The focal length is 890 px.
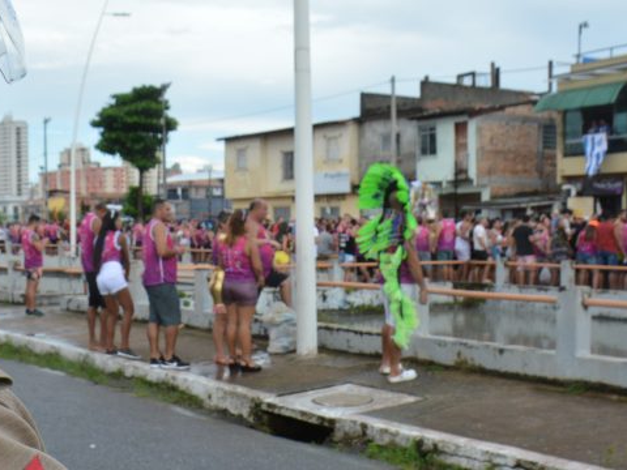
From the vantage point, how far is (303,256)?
1028cm

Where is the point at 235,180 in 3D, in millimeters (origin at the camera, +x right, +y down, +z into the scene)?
(-4282, -2986, 49013)

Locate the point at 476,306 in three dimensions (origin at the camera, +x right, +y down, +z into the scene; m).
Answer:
(2.82, 1.24, 16.01)

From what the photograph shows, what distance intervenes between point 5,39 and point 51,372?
8959 mm

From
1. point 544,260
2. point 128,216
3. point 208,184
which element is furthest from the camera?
point 208,184

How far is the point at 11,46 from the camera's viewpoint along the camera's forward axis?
1.54 m

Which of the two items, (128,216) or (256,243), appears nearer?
(256,243)

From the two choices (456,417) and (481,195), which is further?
(481,195)

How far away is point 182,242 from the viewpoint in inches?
1042

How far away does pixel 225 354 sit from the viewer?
962cm

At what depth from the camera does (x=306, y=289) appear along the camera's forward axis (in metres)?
10.3

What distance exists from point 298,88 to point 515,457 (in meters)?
5.40

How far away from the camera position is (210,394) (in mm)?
8266

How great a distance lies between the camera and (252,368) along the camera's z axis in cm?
942

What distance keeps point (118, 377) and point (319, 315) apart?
529 centimetres

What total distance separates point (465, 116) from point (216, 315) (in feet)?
100

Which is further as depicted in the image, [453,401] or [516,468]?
[453,401]

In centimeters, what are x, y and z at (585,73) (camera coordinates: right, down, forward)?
(982, -586, 3372)

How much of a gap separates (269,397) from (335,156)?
37010 millimetres

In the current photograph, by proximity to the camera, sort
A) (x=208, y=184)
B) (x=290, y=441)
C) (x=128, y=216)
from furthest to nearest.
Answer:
(x=208, y=184), (x=128, y=216), (x=290, y=441)

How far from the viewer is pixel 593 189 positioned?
111 feet

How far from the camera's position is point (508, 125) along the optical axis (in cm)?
3956

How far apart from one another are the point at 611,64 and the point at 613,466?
2877 cm
